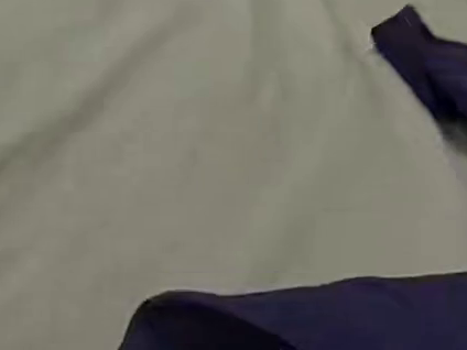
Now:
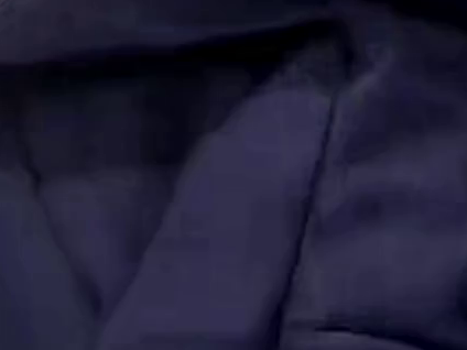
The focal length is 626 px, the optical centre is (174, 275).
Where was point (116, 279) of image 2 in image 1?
out of view
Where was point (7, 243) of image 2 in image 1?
out of view
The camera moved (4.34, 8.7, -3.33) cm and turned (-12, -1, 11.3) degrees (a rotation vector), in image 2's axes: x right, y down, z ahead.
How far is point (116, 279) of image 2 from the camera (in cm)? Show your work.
In image 1: out of view, so can't triangulate
Estimated depth ≈ 17.4 cm
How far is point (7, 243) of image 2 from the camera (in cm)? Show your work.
In image 1: out of view, so can't triangulate
Estimated depth ≈ 17.9 cm
